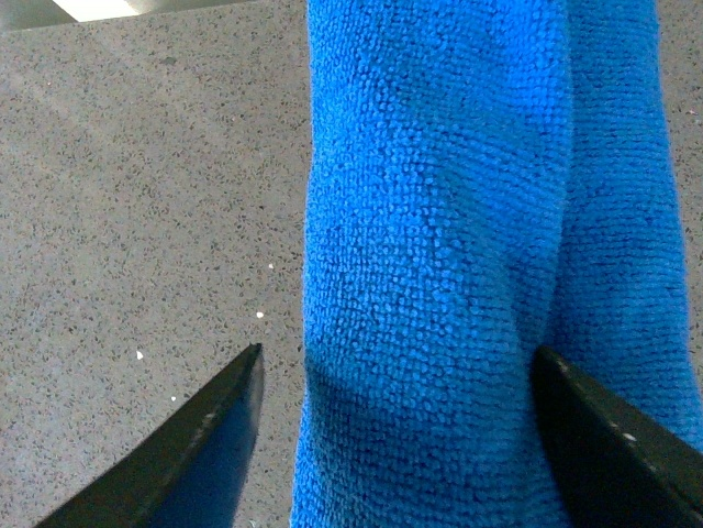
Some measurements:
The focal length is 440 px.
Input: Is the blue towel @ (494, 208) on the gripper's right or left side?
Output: right
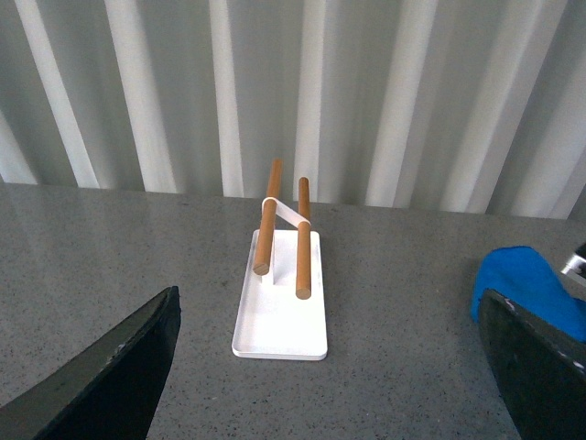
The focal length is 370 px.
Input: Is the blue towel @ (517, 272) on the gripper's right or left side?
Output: right
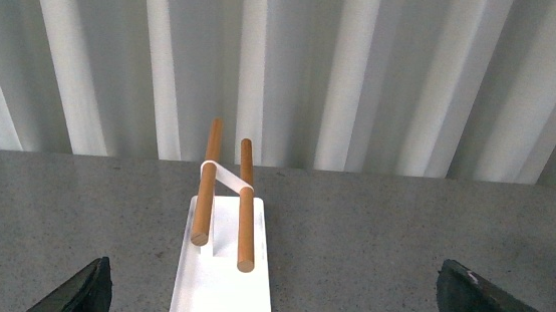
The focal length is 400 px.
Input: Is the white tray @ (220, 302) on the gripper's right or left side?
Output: left
